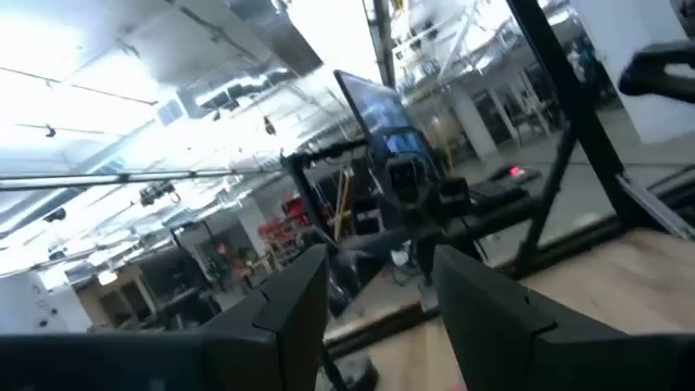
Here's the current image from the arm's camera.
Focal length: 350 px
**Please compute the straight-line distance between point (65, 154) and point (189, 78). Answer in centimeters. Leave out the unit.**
159.2

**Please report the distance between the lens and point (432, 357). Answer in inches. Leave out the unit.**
20.7

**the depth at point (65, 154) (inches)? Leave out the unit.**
146.4

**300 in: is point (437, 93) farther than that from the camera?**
no

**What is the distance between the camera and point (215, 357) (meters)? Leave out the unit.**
0.036

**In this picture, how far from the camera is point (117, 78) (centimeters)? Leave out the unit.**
317.3

